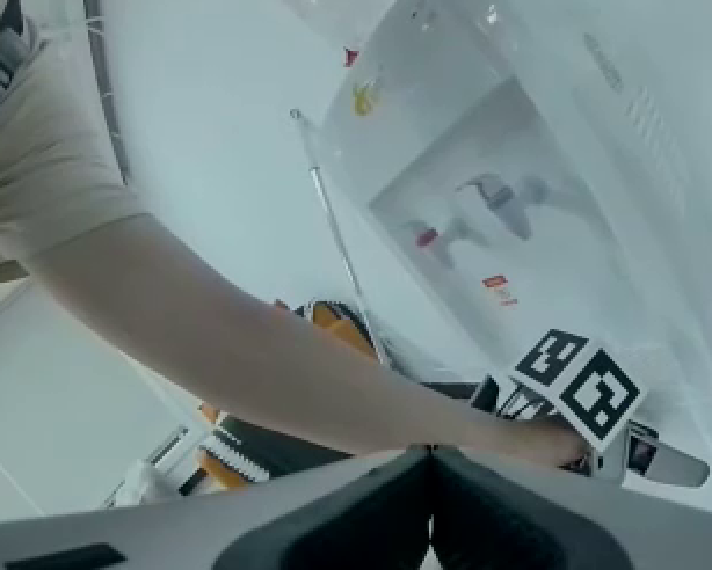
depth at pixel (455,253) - 39.5 cm
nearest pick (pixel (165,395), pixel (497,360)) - Pixel (497,360)
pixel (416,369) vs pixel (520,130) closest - Pixel (520,130)
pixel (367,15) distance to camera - 34.8 cm
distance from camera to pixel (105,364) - 300.5 cm
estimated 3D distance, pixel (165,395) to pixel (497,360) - 347.2 cm
